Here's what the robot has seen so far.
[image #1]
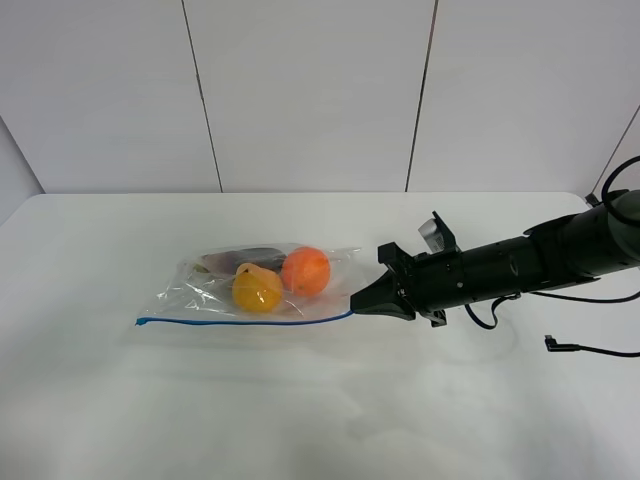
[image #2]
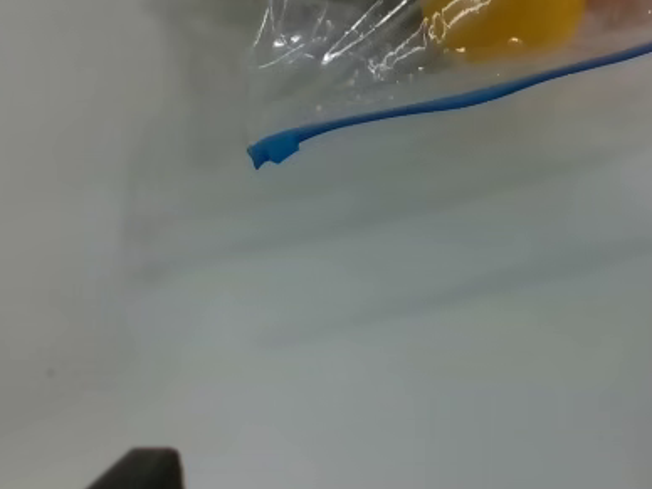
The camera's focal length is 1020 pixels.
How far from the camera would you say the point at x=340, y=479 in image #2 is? 354 mm
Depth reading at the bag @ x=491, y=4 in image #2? 440 mm
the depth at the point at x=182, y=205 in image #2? 433 mm
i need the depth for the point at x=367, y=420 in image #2 367 mm
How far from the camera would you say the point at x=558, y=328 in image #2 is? 387 mm
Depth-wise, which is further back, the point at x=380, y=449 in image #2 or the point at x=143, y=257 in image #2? the point at x=143, y=257 in image #2
